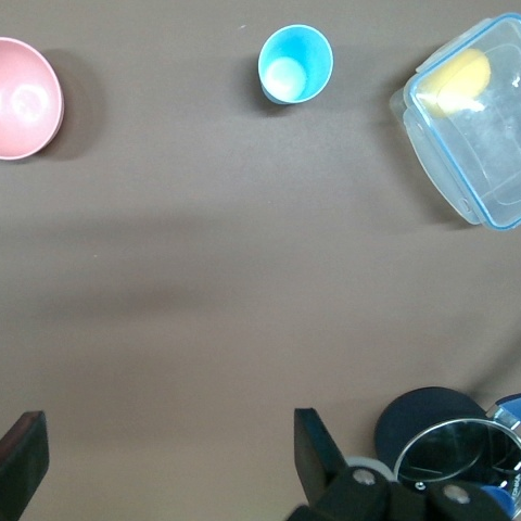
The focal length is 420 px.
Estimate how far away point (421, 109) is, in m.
0.45
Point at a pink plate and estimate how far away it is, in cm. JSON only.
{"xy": [3, 91], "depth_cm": 52.2}
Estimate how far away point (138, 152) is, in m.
0.54
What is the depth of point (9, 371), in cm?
61.8
